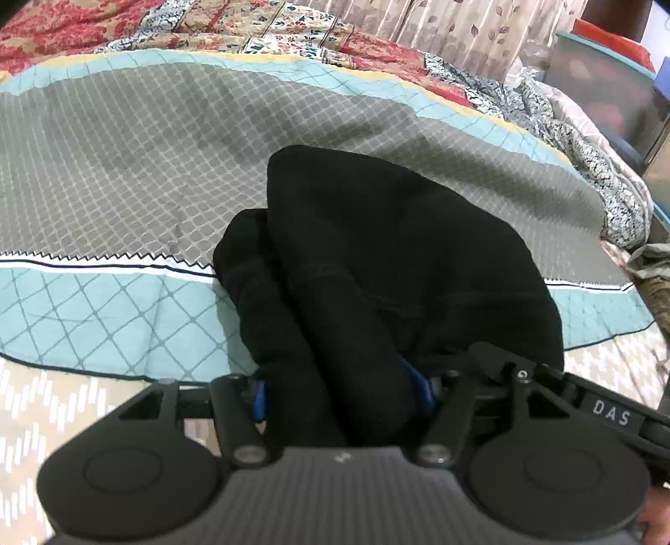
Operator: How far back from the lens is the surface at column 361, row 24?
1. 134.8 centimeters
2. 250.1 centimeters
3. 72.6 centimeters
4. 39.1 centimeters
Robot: 3
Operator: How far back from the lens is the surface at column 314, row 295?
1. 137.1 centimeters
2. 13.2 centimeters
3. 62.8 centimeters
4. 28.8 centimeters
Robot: 2
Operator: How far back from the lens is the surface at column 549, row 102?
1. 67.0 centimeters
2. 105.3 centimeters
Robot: 1
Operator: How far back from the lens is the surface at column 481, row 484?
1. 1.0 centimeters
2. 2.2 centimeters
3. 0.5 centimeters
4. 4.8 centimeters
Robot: 4
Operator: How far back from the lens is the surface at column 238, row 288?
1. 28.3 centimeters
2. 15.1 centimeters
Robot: 2
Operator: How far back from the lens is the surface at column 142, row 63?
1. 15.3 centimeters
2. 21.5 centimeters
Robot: 2
